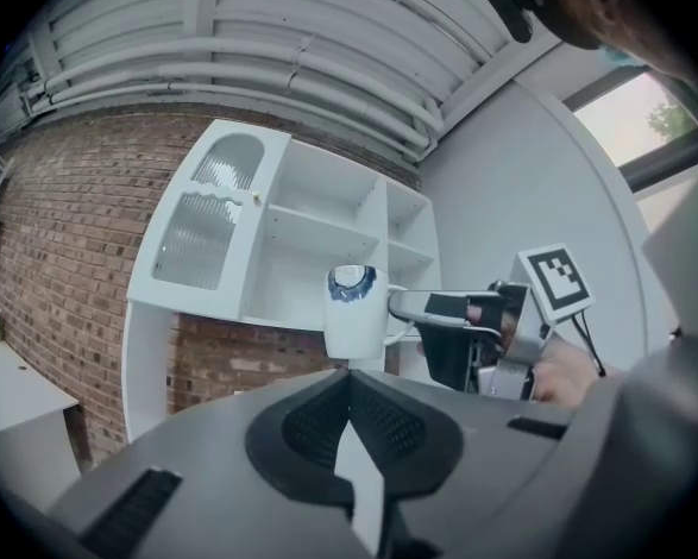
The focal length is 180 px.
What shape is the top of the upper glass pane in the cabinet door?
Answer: It is rounded like an arch.
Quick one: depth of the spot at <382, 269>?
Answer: About 59.2 centimetres.
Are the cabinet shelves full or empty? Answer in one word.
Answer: Empty
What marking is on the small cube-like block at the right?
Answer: It has a black and white square marker pattern on it.
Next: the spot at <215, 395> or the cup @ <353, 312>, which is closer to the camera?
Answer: The cup @ <353, 312>.
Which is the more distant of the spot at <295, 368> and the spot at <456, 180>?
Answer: The spot at <456, 180>.
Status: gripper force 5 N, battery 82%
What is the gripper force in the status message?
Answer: 5 N
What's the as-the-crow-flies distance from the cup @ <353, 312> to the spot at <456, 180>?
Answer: About 138.2 centimetres.
